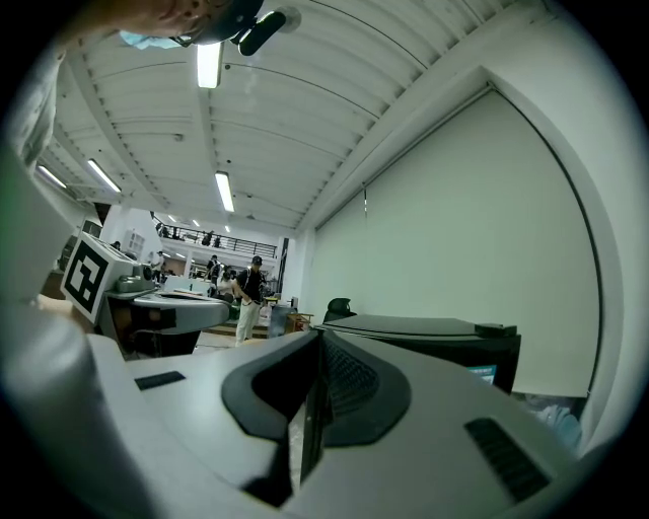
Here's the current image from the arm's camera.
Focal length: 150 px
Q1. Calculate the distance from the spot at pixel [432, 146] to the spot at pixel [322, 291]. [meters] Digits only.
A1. 2.405

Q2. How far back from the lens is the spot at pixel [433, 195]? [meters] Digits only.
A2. 1.014

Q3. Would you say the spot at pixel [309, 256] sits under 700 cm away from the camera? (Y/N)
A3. Y

